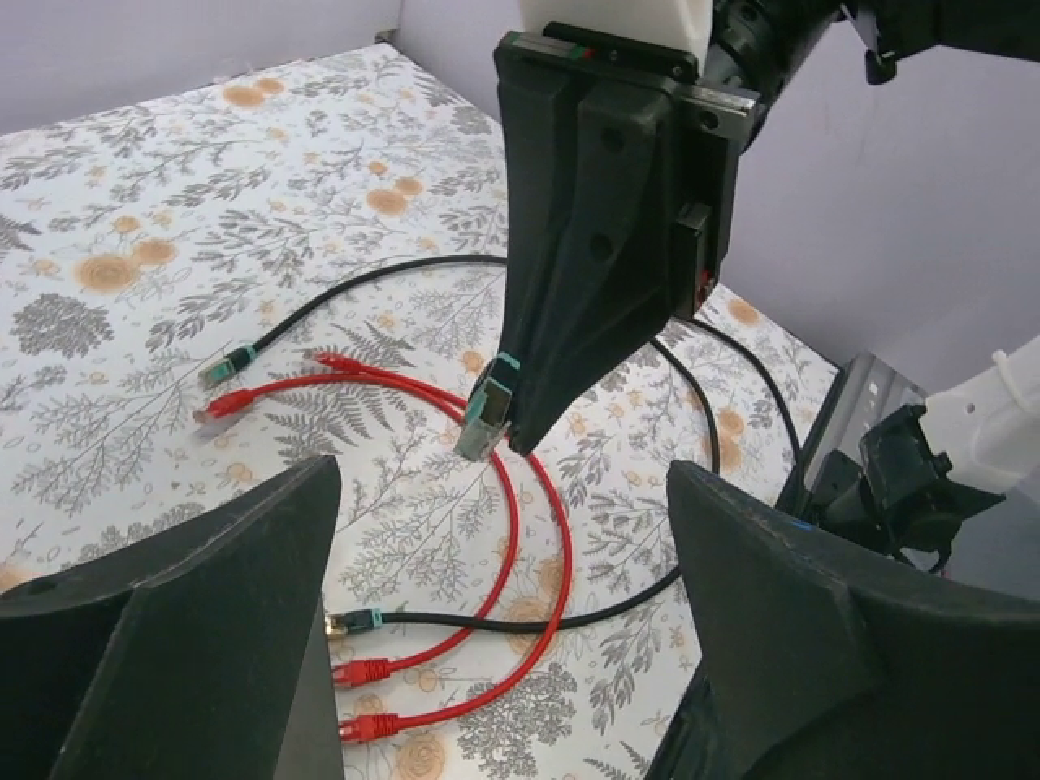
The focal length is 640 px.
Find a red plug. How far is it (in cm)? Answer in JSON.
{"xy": [355, 673], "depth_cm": 35.6}
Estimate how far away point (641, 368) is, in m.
0.613
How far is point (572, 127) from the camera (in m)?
0.184
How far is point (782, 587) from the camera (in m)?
0.087
